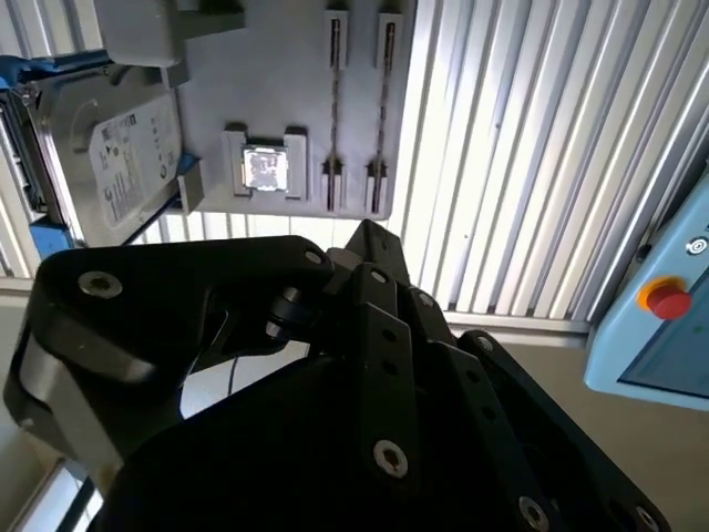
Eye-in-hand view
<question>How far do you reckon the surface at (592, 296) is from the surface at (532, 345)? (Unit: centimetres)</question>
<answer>approximately 8.0 centimetres</answer>
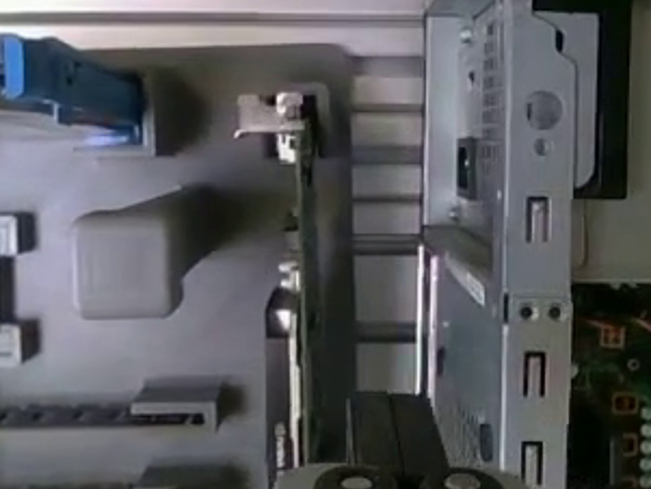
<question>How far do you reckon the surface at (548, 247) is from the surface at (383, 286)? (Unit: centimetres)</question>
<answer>approximately 17.9 centimetres</answer>
